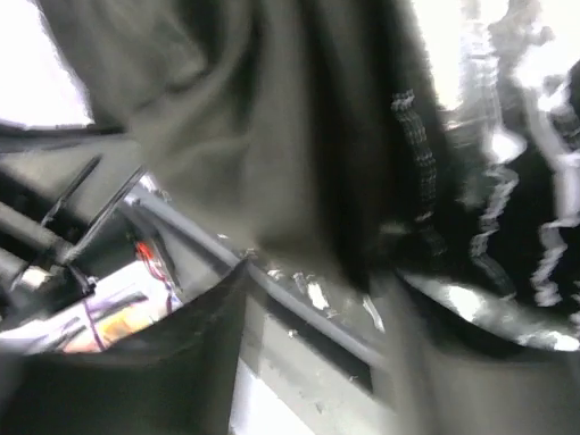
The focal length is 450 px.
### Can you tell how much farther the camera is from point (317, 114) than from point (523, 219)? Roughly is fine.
0.02 meters

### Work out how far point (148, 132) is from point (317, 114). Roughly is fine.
0.09 meters

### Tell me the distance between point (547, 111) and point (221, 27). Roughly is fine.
0.08 meters

